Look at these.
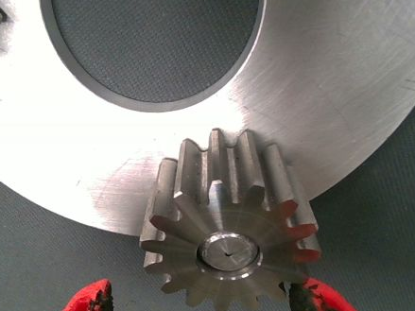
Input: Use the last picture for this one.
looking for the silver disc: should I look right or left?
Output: Right.
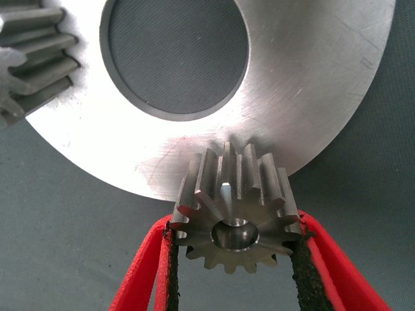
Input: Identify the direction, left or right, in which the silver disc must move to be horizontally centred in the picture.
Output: Left.
